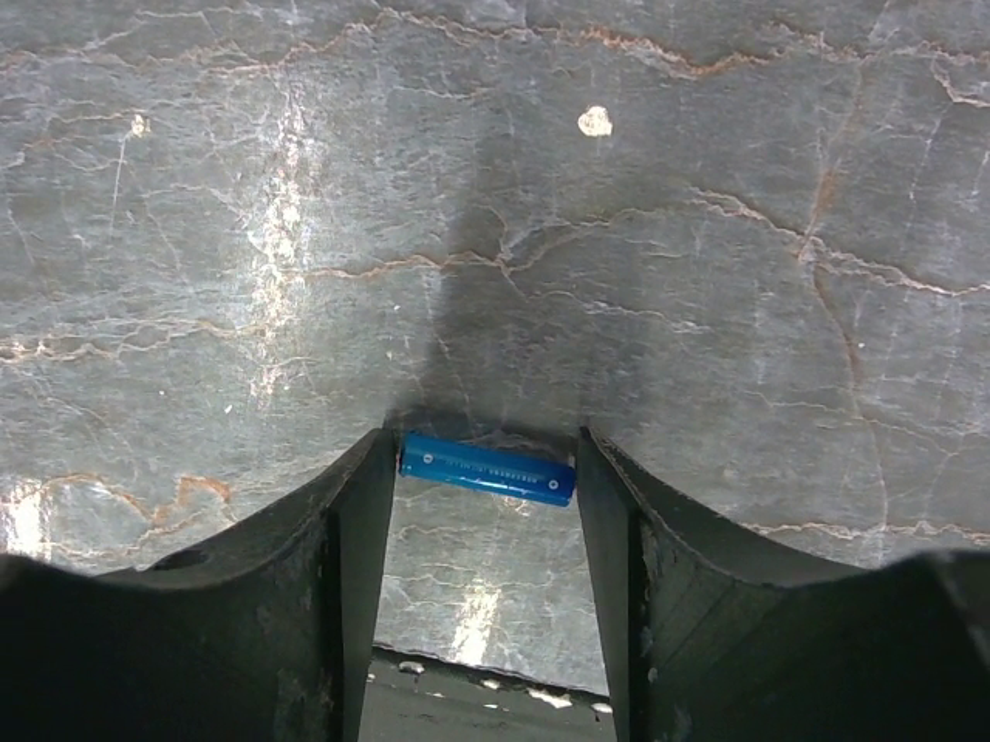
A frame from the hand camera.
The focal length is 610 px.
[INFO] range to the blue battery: 0.146 m
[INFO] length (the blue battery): 0.043 m
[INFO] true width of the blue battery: 0.010 m
